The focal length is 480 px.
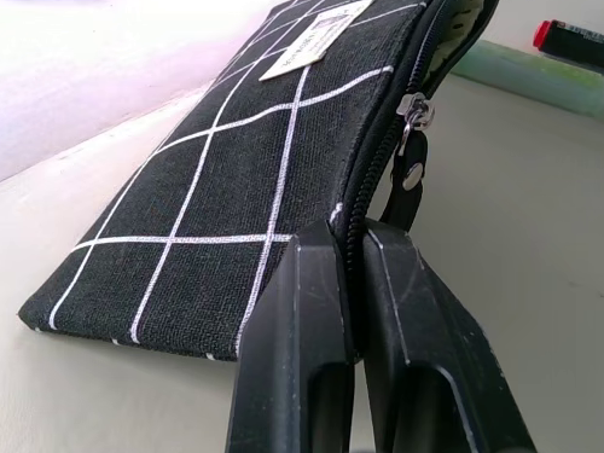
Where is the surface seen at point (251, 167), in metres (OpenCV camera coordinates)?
(-0.015, -0.018, 0.145)

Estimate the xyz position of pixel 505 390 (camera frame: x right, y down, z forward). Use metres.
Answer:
(0.027, 0.022, 0.062)

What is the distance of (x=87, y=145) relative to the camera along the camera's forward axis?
0.711 ft

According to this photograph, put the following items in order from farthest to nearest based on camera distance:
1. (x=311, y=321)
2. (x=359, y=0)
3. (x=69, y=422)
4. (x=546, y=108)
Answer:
(x=546, y=108) → (x=359, y=0) → (x=69, y=422) → (x=311, y=321)

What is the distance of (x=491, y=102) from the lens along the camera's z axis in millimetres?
253

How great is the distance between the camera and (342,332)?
0.066 meters

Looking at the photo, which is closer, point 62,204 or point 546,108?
point 62,204

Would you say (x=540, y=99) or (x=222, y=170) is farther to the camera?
(x=540, y=99)

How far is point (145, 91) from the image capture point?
246 millimetres

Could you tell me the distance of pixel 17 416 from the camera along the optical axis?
140mm

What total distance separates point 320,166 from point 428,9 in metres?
0.058

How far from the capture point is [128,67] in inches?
10.24

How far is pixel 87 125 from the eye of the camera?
0.743 ft

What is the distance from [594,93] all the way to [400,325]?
23.9 cm

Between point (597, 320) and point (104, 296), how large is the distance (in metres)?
0.169

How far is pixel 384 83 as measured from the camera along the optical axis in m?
0.120

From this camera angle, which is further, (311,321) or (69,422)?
(69,422)

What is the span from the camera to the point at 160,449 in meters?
0.135

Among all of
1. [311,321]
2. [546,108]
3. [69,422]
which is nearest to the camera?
[311,321]

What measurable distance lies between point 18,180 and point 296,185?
5.52 inches

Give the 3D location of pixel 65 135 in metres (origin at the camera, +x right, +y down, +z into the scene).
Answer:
(-0.110, -0.042, 0.220)

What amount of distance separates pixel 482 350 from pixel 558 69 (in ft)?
0.774
